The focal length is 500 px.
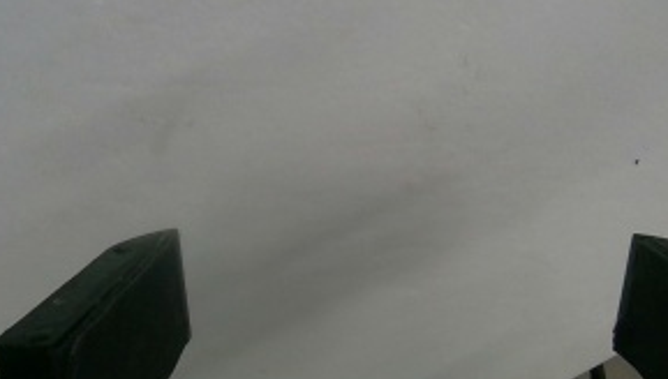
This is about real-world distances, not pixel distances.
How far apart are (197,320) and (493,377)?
9.1 centimetres

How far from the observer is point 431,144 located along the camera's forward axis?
0.14 m

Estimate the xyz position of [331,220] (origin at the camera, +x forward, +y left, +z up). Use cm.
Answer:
(13.7, 0.1, -0.9)

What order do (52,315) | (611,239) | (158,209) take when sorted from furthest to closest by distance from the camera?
1. (611,239)
2. (158,209)
3. (52,315)

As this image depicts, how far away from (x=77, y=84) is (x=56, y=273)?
0.05 metres

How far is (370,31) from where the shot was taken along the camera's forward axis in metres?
0.13

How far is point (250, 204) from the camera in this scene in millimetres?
133

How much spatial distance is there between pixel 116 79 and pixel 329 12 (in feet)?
0.18

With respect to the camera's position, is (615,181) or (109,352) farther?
(615,181)

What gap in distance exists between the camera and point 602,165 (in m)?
0.15

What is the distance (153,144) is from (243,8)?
0.04m

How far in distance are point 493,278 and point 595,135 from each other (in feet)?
0.17

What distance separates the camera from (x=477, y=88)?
0.14m

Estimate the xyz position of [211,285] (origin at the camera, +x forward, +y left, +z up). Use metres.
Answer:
(0.134, 0.033, -0.026)

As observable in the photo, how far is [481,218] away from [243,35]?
82 mm

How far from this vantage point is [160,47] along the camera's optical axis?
0.413 feet

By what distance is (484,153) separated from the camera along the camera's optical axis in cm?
14.2

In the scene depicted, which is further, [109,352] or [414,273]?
[414,273]

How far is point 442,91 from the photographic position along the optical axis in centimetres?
13.8

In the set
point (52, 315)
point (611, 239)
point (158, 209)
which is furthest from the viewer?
point (611, 239)

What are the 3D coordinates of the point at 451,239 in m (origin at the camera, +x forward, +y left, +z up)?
(0.143, -0.034, -0.014)

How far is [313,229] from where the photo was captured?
0.14 m

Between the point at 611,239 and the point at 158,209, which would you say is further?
the point at 611,239
